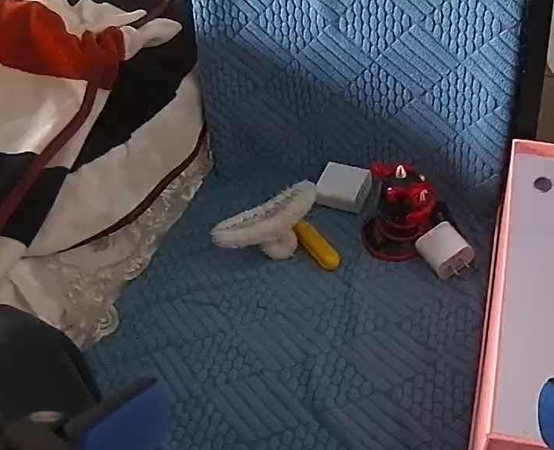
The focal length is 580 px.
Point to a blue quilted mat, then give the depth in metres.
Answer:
(282,324), 0.539 metres

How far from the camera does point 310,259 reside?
601 millimetres

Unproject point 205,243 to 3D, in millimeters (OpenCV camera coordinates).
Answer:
(-79, 20, 638)

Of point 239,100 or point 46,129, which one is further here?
point 239,100

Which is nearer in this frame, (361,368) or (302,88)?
(361,368)

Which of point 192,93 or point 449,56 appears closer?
point 449,56

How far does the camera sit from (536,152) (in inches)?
19.99

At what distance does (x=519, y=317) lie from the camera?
19.74 inches

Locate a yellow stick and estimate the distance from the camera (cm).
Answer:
(319, 246), 57.6 cm

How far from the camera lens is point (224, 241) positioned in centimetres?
58.4

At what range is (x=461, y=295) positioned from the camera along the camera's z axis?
540 mm

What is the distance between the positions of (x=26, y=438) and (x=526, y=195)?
541 millimetres

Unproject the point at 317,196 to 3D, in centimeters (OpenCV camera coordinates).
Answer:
(4.4, -3.2, 64.1)

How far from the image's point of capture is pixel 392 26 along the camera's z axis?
52.1 cm

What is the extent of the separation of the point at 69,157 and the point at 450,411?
40.4 centimetres

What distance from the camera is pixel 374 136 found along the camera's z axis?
59.1 cm

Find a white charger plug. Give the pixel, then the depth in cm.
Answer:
[441,250], 54.0 cm

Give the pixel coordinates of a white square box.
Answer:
(344, 186)

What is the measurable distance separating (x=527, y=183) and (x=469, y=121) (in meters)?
0.09

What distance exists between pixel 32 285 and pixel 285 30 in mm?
348

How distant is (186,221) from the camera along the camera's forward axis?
0.67m
